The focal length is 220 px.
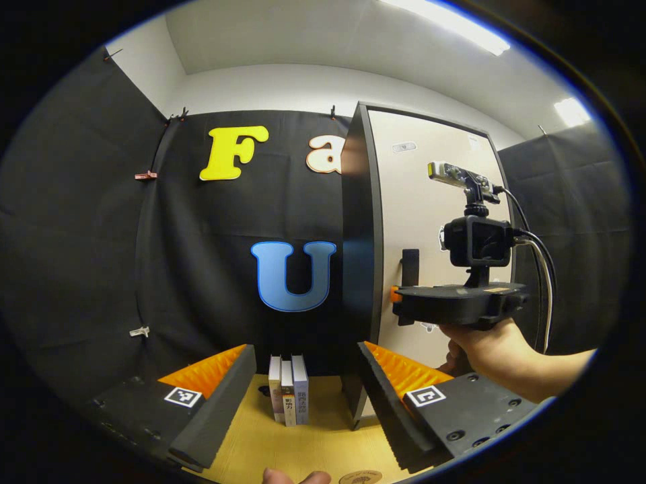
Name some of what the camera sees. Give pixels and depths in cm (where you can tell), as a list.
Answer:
- yellow wooden table (279, 450)
- cabinet (356, 269): 48.7 cm
- handle (410, 267): 34.1 cm
- round coaster (360, 477)

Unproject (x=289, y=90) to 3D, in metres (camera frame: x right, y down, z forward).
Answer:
(-0.159, -0.937, 0.881)

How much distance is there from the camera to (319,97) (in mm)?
909

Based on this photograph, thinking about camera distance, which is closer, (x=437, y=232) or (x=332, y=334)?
(x=437, y=232)

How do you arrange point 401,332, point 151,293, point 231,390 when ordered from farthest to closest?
point 151,293, point 401,332, point 231,390

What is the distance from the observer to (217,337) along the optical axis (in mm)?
718

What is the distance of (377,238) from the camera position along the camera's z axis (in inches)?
14.39

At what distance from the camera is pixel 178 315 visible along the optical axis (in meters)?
0.68

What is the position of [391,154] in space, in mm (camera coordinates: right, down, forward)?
(138, -195, 378)

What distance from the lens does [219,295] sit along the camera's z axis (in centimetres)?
72.7

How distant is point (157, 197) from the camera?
0.67 metres

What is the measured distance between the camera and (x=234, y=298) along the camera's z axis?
73.8cm

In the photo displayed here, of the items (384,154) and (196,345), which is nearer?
(384,154)

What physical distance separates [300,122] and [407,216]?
0.82 m

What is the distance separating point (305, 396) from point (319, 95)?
1.43 metres

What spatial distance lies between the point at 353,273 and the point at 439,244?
22.9cm

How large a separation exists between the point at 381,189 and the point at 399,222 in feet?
0.24

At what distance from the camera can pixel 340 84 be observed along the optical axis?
3.040 ft
